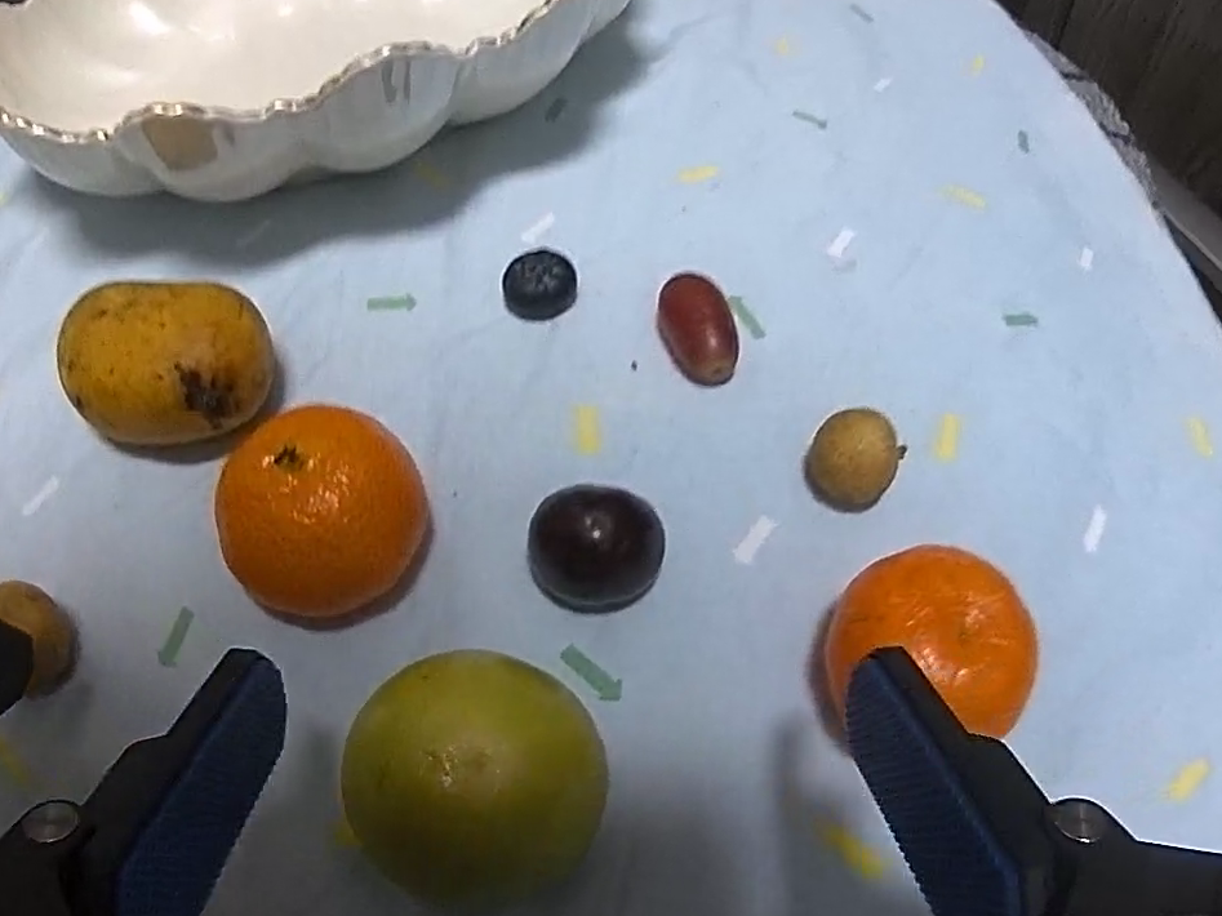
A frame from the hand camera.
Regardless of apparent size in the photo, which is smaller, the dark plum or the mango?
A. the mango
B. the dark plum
B. the dark plum
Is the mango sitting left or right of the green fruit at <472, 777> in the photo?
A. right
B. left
B. left
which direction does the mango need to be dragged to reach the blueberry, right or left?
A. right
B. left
A. right
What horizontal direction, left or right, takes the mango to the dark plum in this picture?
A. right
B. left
A. right
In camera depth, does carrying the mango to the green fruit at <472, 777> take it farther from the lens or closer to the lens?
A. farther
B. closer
B. closer
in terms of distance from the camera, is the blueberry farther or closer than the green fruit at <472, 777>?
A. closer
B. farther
B. farther
